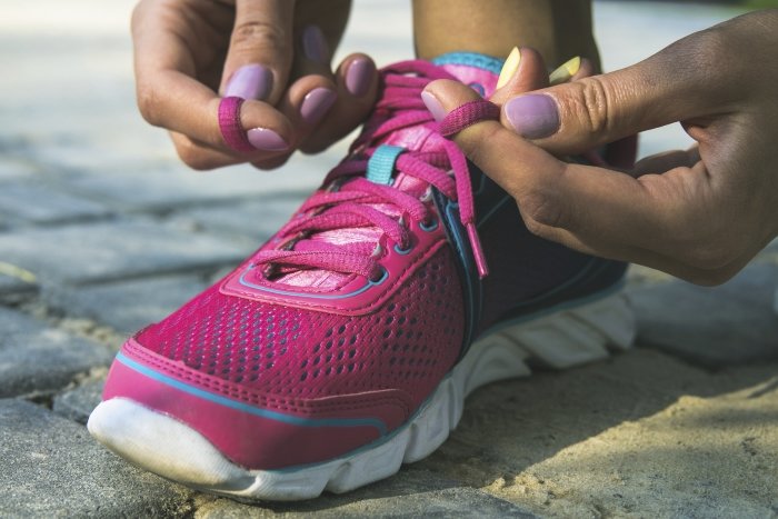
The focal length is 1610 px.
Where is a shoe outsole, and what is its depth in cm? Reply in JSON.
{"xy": [386, 453], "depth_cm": 54.9}
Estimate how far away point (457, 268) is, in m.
0.587
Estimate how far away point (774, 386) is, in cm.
65.9
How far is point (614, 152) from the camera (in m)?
0.641
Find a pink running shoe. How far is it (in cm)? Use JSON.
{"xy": [360, 320], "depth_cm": 55.1}
